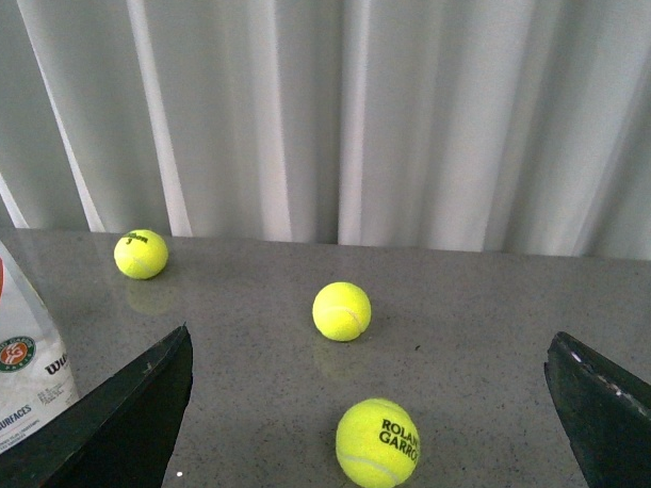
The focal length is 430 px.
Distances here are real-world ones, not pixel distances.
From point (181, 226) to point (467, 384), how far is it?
0.49 metres

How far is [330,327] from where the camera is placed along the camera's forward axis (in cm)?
46.6

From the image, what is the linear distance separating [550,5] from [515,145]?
0.18 meters

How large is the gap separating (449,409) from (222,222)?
46.4 cm

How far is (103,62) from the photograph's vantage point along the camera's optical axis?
1.914ft

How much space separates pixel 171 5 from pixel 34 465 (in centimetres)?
57.6

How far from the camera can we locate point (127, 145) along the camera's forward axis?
2.156 feet

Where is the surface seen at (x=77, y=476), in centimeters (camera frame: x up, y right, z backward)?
(-3.5, -3.7, -6.2)

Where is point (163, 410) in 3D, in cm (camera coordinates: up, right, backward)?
(-3.4, -3.3, -8.5)

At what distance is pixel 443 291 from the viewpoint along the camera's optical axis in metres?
0.58

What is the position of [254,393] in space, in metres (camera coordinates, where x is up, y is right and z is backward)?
(-0.151, -0.072, -0.425)

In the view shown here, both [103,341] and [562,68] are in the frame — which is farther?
[562,68]

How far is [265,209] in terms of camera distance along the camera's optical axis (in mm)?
683

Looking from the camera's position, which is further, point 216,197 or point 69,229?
point 69,229

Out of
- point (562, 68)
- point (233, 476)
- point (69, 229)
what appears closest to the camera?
point (233, 476)

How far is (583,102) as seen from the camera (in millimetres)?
558

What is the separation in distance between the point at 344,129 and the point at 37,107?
44.8 centimetres

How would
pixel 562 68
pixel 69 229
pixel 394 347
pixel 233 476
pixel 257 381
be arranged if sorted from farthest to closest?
pixel 69 229 > pixel 562 68 > pixel 394 347 > pixel 257 381 > pixel 233 476

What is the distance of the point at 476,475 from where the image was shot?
0.35m

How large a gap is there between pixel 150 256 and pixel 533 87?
56.3 centimetres

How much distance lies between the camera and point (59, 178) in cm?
68.4

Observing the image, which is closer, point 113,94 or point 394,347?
point 394,347

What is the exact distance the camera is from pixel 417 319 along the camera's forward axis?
52.7 centimetres
